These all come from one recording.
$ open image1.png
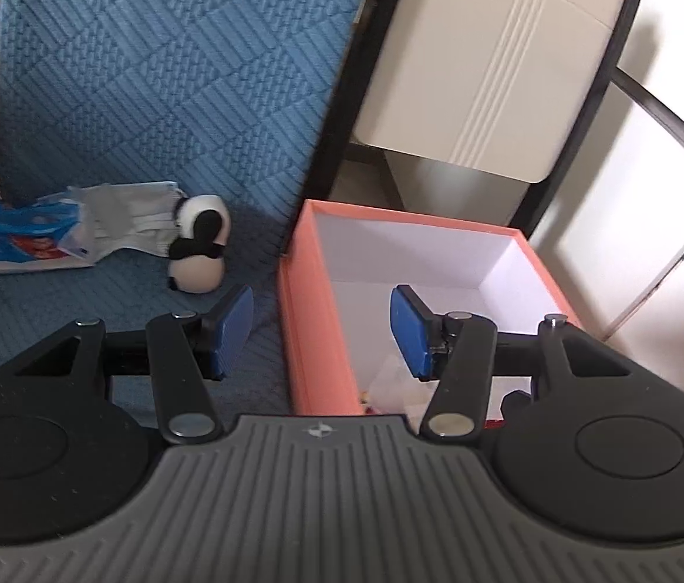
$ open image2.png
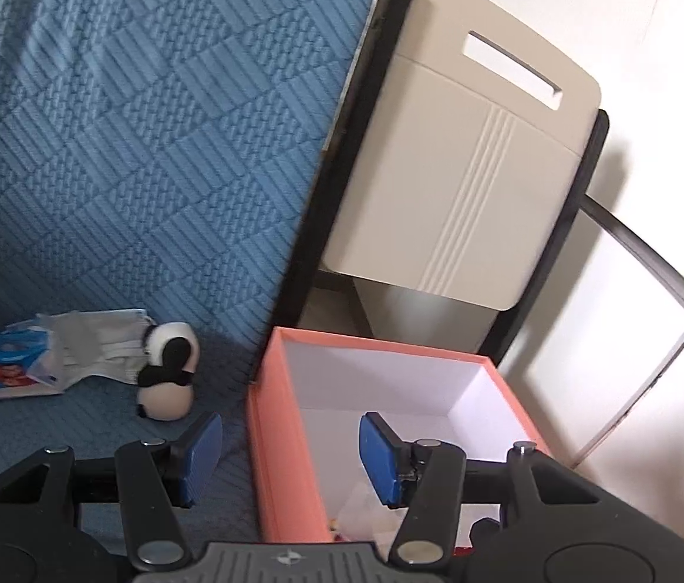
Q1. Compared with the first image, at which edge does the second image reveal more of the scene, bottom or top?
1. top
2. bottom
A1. 1

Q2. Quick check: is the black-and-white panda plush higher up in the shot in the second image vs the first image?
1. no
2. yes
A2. 1

